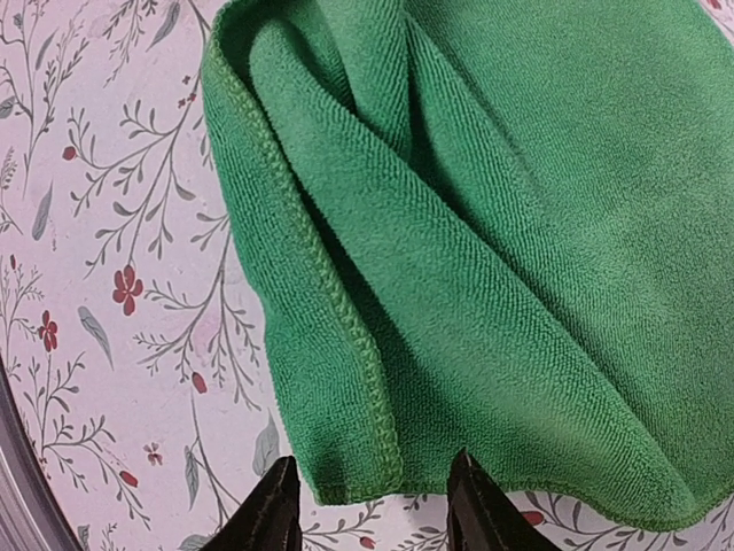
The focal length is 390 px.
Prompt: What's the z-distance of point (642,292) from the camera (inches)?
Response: 4.2 inches

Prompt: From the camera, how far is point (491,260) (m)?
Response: 0.095 metres

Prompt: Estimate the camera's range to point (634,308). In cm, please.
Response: 10.7 centimetres

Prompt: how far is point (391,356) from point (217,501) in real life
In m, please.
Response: 0.097 metres

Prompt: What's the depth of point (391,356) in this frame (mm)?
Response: 113 millimetres

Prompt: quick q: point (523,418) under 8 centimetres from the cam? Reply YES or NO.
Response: NO

